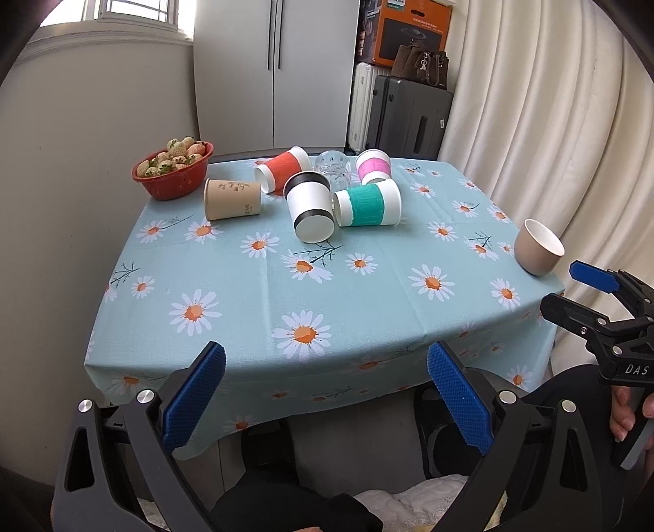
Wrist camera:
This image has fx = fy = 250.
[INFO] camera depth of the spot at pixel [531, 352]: 38.1 cm
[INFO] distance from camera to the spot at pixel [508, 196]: 89.2 cm
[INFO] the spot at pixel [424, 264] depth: 34.7 cm
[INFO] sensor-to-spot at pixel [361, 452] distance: 50.2 cm
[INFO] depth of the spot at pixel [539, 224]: 35.6 cm
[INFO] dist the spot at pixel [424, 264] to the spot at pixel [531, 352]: 33.5 cm
